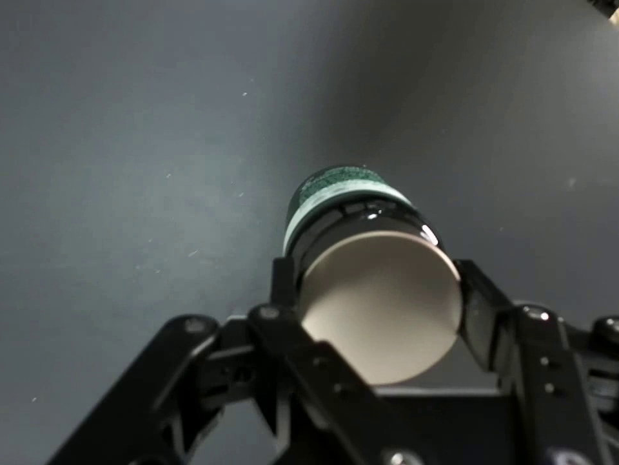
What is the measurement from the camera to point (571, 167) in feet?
1.453

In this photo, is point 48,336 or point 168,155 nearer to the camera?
point 168,155

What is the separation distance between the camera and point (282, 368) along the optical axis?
9.9cm

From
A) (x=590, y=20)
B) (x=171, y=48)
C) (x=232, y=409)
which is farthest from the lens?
(x=232, y=409)

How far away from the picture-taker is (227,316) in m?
0.447

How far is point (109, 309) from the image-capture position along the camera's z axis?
0.435 metres

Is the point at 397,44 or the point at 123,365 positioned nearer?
the point at 397,44

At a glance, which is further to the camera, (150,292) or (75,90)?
(150,292)

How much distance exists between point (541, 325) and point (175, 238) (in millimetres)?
353

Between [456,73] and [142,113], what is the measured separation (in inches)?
10.59

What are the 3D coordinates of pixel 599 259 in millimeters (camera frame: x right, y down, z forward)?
(280, 27, 469)

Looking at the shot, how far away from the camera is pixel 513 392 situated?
0.330 ft

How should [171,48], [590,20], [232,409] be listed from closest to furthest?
[171,48]
[590,20]
[232,409]

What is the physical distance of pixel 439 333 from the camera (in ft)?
0.526

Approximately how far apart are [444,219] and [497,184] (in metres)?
0.056

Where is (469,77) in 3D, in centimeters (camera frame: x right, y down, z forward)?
(13.7, -13.3, 41.3)

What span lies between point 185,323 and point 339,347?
0.210 feet

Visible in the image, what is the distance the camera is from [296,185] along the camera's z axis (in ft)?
1.385

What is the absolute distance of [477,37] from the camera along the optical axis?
405mm

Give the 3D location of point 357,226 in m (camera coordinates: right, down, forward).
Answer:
(0.016, -0.002, 0.157)

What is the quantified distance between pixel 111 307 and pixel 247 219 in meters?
0.153

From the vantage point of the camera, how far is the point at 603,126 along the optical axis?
436mm

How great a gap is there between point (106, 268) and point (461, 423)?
398 mm
